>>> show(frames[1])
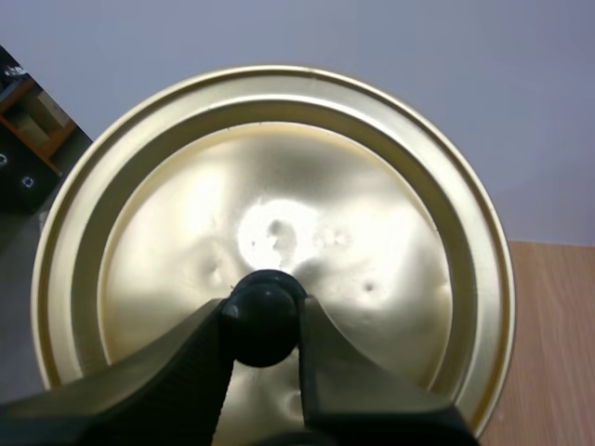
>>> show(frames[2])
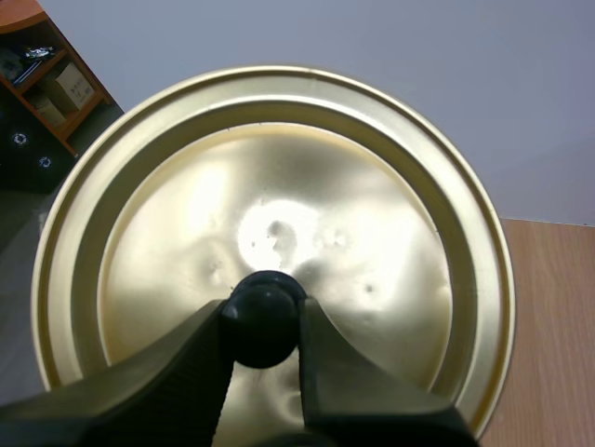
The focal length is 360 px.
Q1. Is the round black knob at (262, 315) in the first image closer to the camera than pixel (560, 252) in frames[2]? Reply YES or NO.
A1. YES

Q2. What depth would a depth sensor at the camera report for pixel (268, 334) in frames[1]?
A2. 112 millimetres

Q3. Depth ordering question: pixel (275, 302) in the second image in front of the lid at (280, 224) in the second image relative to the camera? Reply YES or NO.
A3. YES

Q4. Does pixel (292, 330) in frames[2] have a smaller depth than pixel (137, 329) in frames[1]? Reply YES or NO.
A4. YES

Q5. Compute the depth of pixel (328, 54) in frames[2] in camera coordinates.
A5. 340 millimetres

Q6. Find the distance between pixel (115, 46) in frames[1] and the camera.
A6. 320 millimetres

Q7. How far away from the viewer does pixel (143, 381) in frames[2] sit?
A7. 68 millimetres

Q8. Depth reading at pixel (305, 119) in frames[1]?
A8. 161 millimetres

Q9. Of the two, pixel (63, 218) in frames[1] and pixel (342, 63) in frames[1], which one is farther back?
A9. Pixel (342, 63) in frames[1]

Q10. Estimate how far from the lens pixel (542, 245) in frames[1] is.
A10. 429 millimetres

